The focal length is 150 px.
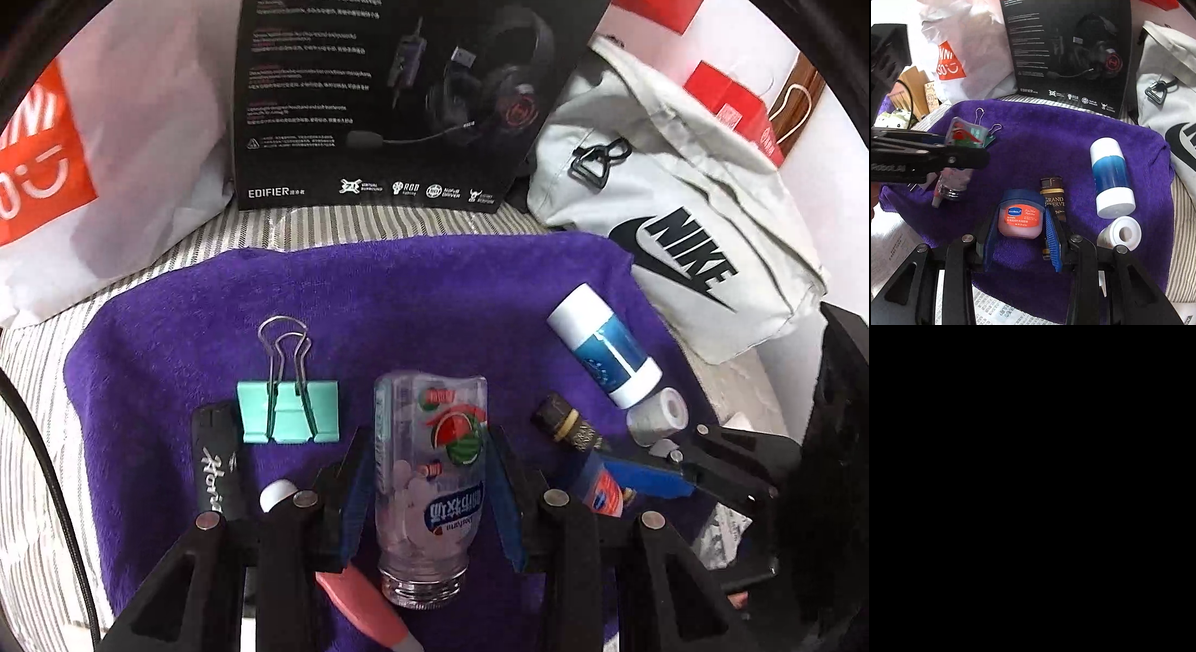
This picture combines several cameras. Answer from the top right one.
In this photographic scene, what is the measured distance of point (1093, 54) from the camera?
175mm

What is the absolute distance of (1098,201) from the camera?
120mm

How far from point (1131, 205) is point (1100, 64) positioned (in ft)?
0.651

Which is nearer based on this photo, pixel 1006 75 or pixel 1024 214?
pixel 1024 214

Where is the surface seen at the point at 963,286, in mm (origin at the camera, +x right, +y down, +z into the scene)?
(-26, 48, 41)

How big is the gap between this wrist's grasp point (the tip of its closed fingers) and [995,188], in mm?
49

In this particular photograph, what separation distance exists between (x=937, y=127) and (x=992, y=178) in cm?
14.3

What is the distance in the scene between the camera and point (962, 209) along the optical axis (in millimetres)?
147

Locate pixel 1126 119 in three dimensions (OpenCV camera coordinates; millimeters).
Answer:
(168, -78, 233)

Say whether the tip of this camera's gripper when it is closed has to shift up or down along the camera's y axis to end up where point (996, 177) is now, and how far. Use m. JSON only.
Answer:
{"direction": "up", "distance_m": 0.026}

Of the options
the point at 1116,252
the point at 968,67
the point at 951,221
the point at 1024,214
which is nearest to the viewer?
the point at 1116,252

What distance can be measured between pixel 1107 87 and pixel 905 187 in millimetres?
338

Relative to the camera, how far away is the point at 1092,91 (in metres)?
0.223

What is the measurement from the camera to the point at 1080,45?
0.173 meters

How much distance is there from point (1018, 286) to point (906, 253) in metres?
0.141

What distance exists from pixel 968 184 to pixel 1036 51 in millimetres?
236

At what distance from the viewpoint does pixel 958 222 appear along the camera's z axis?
137 millimetres

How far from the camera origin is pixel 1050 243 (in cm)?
8.8

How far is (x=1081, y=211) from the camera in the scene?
0.135m

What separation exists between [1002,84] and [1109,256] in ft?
1.074

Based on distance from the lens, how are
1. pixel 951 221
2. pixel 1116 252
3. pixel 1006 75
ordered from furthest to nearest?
pixel 1006 75 > pixel 951 221 > pixel 1116 252

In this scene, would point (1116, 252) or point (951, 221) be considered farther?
point (951, 221)

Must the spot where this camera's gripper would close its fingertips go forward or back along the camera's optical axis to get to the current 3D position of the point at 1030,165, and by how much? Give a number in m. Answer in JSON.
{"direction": "forward", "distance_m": 0.050}

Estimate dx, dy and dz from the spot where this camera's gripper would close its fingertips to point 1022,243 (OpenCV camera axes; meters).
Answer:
(0.000, 0.027, -0.006)

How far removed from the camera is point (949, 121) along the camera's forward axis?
22.9 centimetres

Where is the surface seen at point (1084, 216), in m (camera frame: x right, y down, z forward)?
(0.048, 0.050, 0.131)

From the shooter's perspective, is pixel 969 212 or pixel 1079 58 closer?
pixel 969 212
